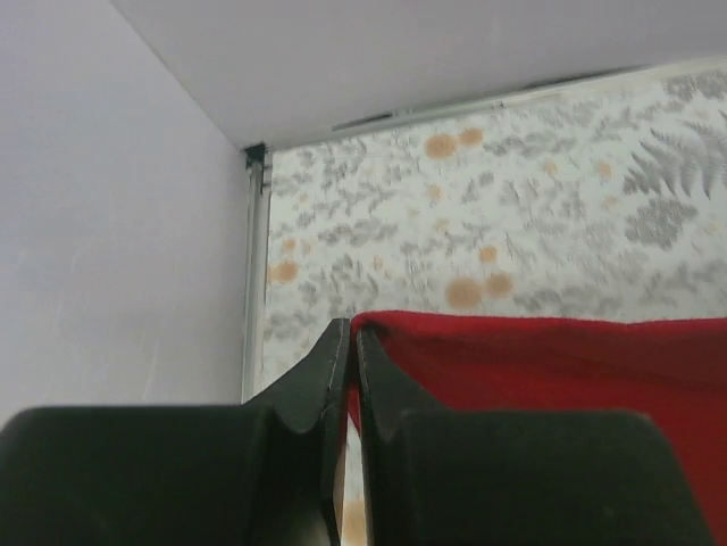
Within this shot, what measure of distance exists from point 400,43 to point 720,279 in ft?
1.37

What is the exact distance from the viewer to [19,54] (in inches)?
12.66

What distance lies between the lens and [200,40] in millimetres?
478

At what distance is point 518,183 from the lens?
53.1cm

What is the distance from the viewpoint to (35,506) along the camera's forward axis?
2.9cm

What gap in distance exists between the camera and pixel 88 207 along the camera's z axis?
36.7 centimetres

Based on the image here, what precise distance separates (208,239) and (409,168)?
269 millimetres

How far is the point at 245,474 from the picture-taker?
30 mm

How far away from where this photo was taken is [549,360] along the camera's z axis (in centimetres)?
16.6

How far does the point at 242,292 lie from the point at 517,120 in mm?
424

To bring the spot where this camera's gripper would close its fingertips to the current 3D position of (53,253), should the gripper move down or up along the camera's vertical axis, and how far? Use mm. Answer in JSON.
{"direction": "up", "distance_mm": 36}

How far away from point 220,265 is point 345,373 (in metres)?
0.50

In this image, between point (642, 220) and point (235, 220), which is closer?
point (642, 220)

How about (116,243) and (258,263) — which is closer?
(116,243)

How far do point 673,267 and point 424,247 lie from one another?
10.21 inches

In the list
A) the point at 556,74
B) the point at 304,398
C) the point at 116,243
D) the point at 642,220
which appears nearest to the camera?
the point at 304,398

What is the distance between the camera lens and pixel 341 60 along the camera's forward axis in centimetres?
52.5

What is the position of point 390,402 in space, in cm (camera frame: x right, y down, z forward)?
(0.6, 2.3, 8.1)

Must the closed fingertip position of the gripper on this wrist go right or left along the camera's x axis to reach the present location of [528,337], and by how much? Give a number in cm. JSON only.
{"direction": "right", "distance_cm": 6.6}

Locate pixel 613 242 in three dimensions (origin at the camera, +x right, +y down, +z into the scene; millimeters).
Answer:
(281, -37, 478)

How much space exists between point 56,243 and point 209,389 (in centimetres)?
23.8

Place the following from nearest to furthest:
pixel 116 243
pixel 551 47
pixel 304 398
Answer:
pixel 304 398 → pixel 116 243 → pixel 551 47

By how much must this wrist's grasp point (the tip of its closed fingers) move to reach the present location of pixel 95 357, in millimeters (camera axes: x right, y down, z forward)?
(-207, 47, 207)

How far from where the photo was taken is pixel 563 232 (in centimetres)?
49.6

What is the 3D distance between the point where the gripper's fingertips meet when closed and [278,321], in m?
0.42

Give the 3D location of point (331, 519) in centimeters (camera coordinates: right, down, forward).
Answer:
(-0.4, 3.7, 6.7)
